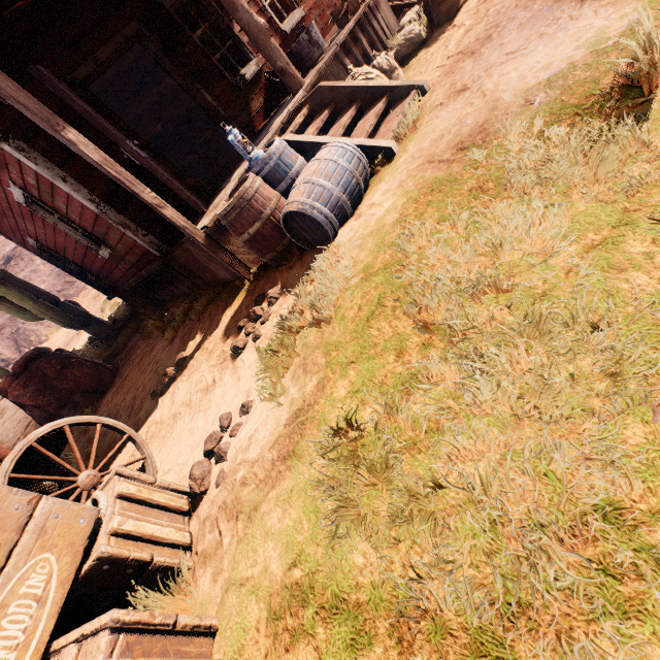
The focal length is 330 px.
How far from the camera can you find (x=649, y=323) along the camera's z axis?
133cm

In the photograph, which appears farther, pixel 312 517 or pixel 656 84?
pixel 656 84

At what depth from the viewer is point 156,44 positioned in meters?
5.40

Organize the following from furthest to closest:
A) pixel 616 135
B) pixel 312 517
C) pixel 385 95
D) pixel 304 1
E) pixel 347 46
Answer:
pixel 304 1 → pixel 347 46 → pixel 385 95 → pixel 616 135 → pixel 312 517

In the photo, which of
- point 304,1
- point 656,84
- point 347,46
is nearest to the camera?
point 656,84

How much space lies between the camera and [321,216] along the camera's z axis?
316 centimetres

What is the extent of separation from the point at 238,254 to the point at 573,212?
3.67 metres

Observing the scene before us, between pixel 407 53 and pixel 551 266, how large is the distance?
20.3 feet

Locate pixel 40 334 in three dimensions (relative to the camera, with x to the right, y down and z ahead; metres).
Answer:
(-21.01, 0.34, 23.97)

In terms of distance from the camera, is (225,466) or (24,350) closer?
(225,466)

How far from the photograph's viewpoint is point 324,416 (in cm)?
191

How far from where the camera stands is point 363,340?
6.71ft

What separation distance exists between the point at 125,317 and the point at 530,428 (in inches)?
495

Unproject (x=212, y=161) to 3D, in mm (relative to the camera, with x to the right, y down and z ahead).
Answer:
(-4356, -6275, 12281)

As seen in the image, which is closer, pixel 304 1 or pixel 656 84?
pixel 656 84

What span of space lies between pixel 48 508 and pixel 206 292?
4393 millimetres

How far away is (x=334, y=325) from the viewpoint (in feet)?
7.50

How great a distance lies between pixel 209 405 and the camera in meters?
3.26

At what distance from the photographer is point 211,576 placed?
5.98 ft

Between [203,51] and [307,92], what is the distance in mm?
2505

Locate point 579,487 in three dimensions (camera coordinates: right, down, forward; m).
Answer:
(0.88, 0.56, 1.17)

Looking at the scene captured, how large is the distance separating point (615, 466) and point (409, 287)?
122 centimetres

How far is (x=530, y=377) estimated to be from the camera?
1350 mm
